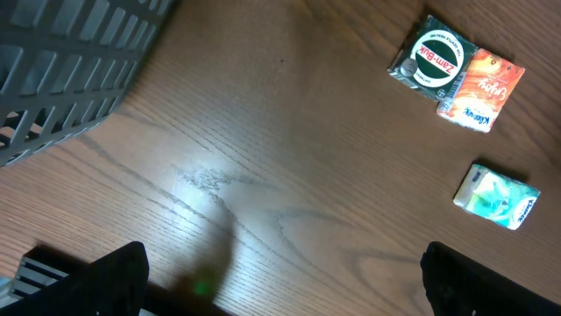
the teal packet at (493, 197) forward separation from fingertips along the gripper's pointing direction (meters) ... 0.196
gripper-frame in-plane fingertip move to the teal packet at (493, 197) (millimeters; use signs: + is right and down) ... [+238, +106]
